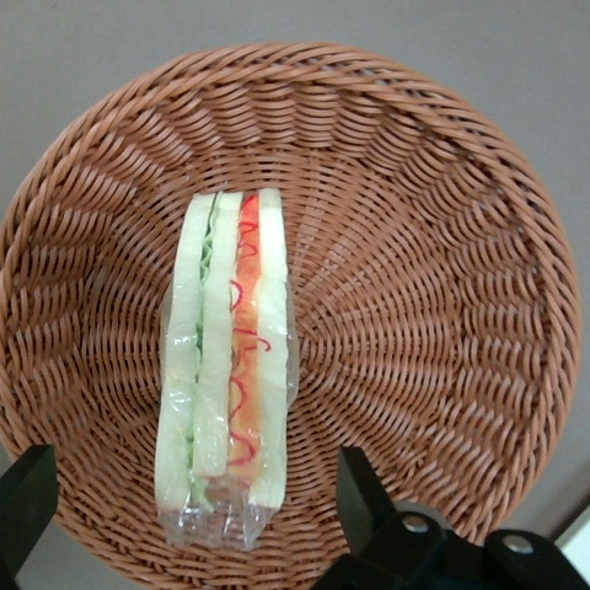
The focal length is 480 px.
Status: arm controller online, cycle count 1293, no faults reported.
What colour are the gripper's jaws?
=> The gripper's jaws are black.
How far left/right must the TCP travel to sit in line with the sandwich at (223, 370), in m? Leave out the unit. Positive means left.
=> -0.007
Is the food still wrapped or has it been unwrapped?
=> It is still wrapped in clear plastic.
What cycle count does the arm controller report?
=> The reported cycle count is 1293.
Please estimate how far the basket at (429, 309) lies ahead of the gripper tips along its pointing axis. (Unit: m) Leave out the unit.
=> 0.110
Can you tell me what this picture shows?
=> A packaged sandwich lies in a round woven basket on a grey surface, with a black gripper's jaws visible at the bottom edge.
